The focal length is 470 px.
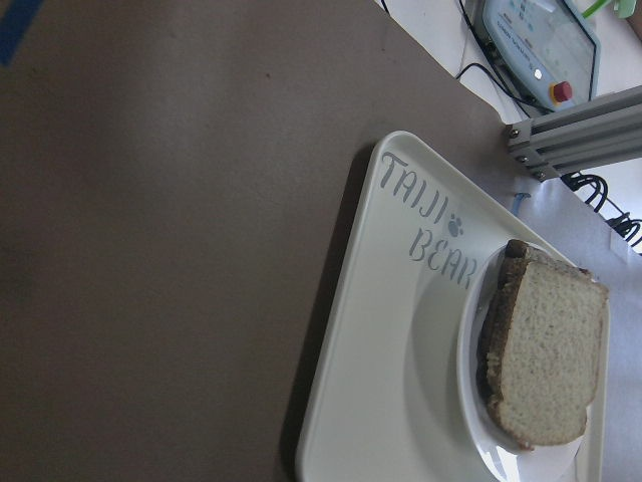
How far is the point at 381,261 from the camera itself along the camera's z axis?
12.92 inches

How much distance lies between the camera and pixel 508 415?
0.34 metres

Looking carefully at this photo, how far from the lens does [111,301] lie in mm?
223

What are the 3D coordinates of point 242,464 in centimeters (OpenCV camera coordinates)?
(-4.3, 12.0, 25.4)

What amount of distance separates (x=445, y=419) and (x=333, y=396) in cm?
11.4

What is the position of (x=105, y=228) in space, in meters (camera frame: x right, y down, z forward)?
(-0.104, -0.007, 0.224)

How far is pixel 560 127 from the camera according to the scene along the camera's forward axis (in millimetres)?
421

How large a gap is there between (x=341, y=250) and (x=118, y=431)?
0.539 feet

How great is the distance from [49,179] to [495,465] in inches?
13.55

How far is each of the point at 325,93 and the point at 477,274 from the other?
178mm

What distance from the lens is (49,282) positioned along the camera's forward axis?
0.682ft

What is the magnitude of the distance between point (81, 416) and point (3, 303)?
0.06 meters

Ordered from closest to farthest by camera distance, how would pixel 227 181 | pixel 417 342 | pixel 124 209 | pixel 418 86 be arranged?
1. pixel 124 209
2. pixel 227 181
3. pixel 417 342
4. pixel 418 86

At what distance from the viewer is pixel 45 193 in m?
0.21

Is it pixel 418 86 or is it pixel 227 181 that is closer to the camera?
pixel 227 181

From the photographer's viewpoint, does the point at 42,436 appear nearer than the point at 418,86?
Yes

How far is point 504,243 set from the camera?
0.43 m

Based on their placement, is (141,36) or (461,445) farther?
(461,445)

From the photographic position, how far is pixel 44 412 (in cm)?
20.2

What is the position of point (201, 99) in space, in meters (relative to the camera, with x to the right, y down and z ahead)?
(-0.067, -0.080, 0.261)

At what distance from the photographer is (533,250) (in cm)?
36.7

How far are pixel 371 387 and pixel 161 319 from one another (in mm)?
149

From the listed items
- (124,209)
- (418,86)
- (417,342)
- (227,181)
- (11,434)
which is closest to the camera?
(11,434)
